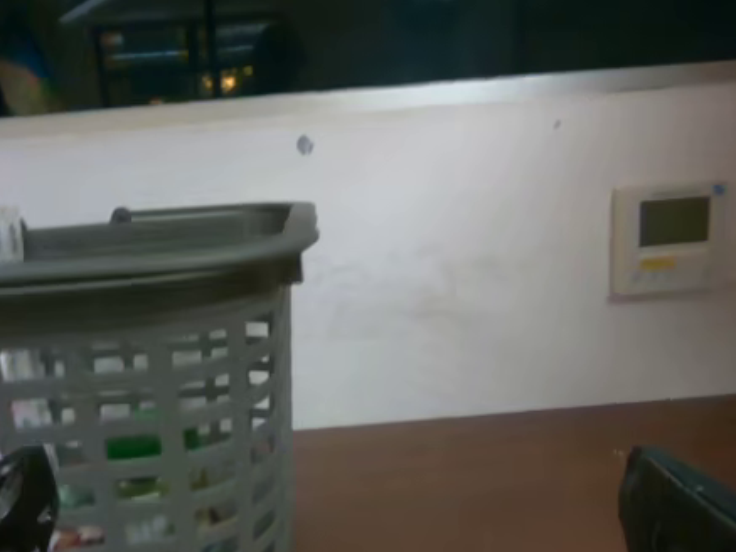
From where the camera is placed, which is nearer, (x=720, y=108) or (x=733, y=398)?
(x=720, y=108)

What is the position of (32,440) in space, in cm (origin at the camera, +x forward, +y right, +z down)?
(23.7, -15.1, 7.4)

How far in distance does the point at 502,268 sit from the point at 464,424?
18.7 centimetres

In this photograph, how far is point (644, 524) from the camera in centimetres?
8.2

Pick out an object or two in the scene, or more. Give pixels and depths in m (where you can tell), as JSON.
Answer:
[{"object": "dark grey lattice-sided basket", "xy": [110, 249]}, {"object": "dark window", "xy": [482, 22]}, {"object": "small display panel", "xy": [674, 234], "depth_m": 0.637}, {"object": "brown wooden bench", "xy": [482, 477], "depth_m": 0.536}, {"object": "white wall", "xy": [448, 261], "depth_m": 0.628}]

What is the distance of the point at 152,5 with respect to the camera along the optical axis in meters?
0.619

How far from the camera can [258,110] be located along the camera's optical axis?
0.607 m

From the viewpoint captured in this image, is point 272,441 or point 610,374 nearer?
point 272,441

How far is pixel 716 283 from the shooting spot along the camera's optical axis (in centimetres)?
65.3

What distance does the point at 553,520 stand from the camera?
0.467m

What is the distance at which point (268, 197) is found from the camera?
1.968 feet

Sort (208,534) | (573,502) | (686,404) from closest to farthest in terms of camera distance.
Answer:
(208,534), (573,502), (686,404)

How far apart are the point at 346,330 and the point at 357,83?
29.4cm

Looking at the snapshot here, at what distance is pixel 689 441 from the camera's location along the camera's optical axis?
1.904 feet

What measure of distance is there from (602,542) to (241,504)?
8.90 inches

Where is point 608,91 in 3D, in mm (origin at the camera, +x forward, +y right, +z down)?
(611, 264, -203)

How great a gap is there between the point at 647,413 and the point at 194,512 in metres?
0.561

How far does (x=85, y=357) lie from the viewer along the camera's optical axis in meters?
0.232
